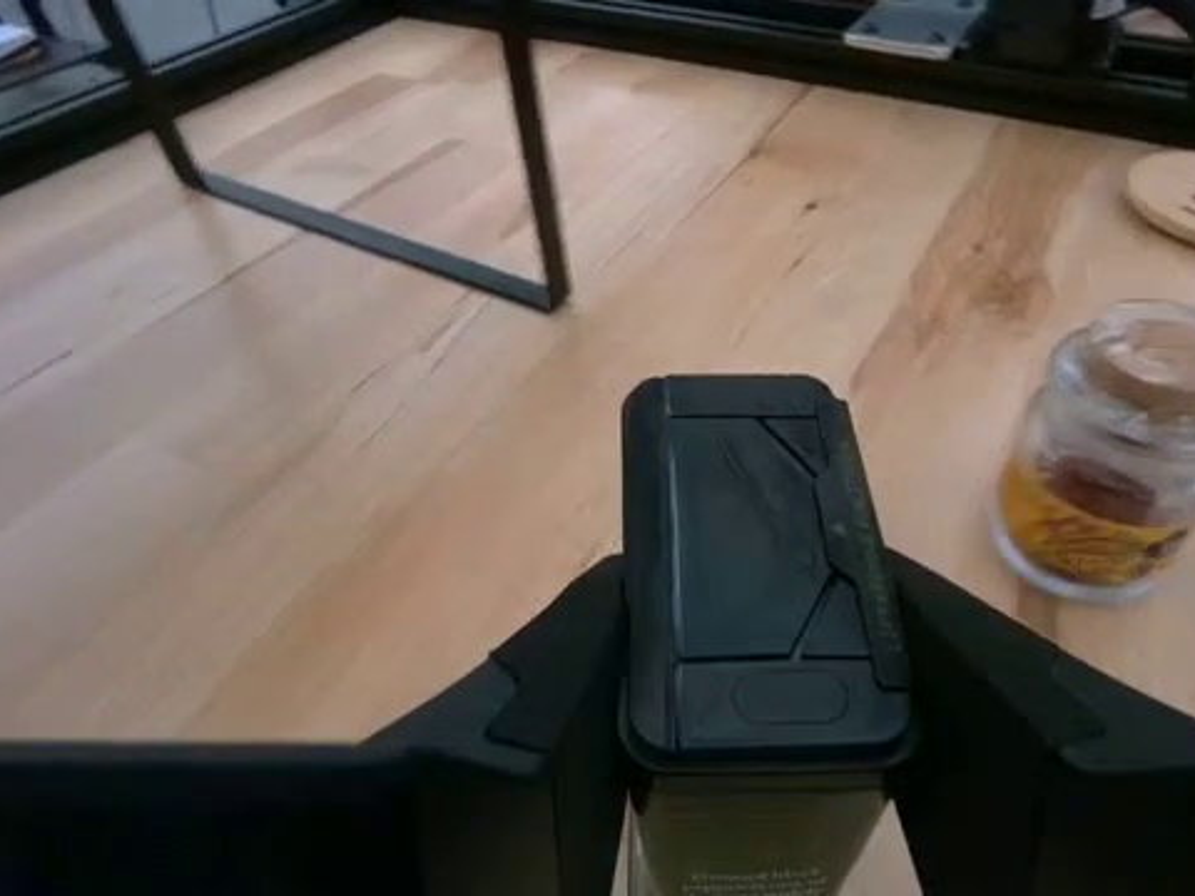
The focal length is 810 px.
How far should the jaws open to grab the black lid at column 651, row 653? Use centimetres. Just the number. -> 2.9
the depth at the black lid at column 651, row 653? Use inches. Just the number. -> 3.3
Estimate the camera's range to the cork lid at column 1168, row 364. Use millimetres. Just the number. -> 152
